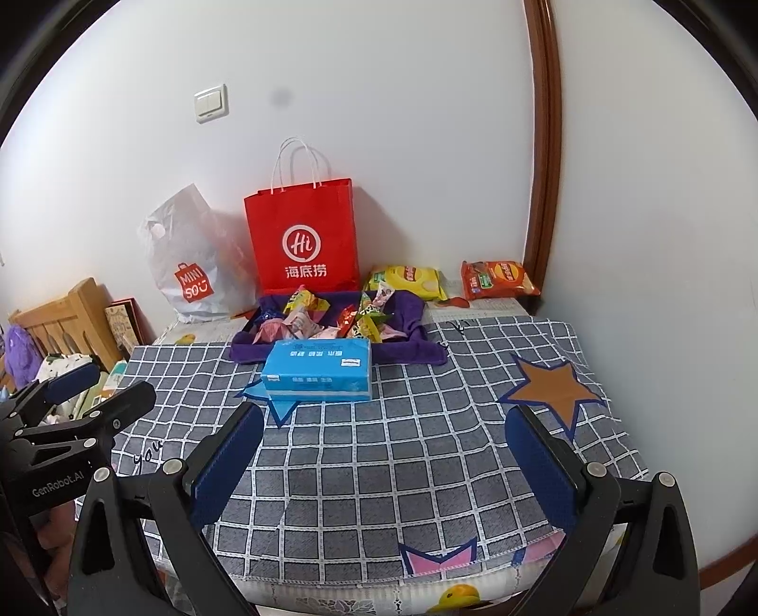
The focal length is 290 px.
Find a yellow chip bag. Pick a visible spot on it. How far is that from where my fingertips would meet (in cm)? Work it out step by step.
Where the fingertips would meet: at (387, 402), depth ≈ 12.9 cm
Yellow chip bag: at (422, 281), depth ≈ 66.9 cm
Forward = object depth − fingertip depth = 66.9 − 12.9 = 54.0 cm
Right of the fingertips ≈ 8.5 cm
Down from the fingertips ≈ -13.1 cm
Straight-line distance = √(forward² + right² + down²) = √(54.0² + 8.5² + (-13.1)²) = 56.2 cm
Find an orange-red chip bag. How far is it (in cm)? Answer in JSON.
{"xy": [485, 279], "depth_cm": 67.2}
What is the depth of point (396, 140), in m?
0.559
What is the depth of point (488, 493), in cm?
26.8
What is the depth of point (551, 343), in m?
0.500
